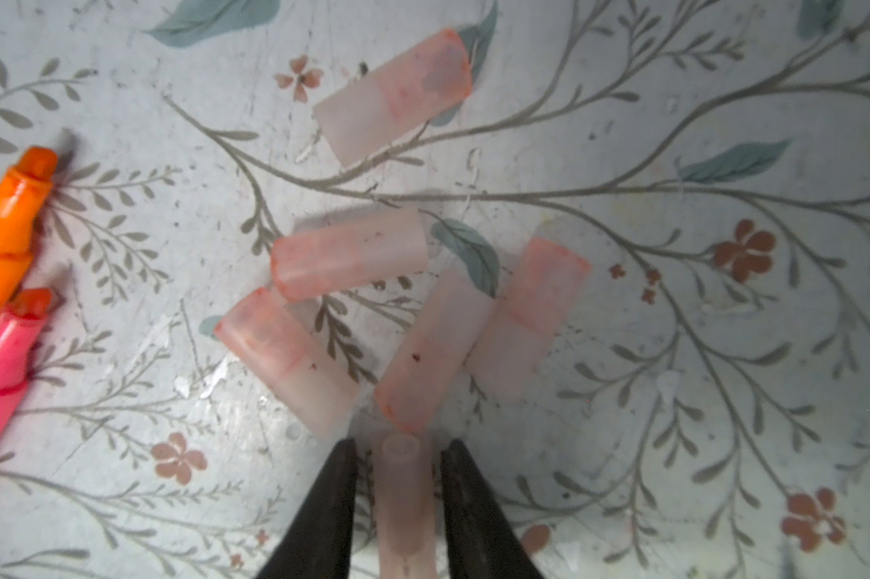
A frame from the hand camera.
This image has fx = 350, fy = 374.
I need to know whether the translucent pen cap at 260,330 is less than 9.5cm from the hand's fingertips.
yes
